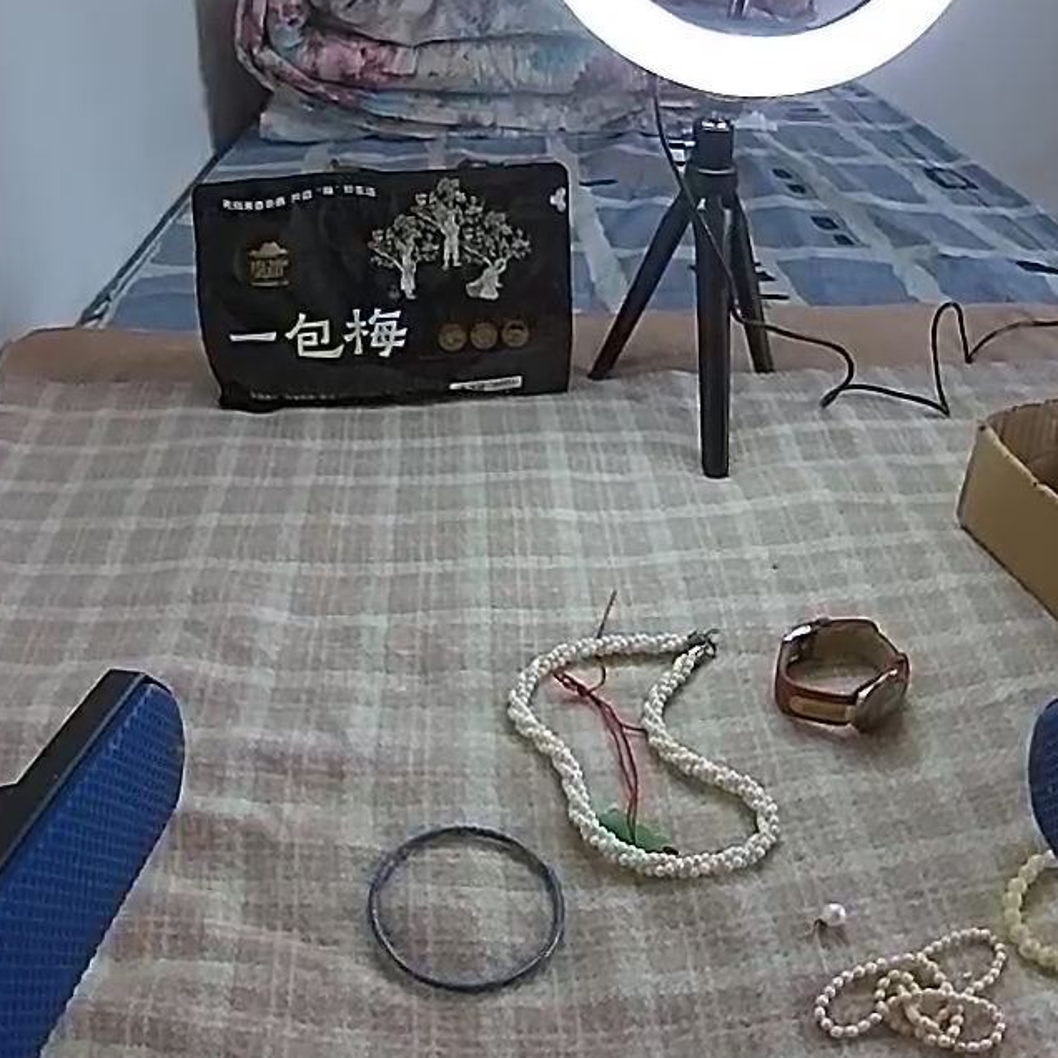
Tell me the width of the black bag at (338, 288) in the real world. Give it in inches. around 5.7 in
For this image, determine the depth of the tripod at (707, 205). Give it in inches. around 23.4 in
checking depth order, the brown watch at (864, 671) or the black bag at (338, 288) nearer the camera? the brown watch
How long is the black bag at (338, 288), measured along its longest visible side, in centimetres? around 23.5 cm
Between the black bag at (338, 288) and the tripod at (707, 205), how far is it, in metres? around 0.231 m
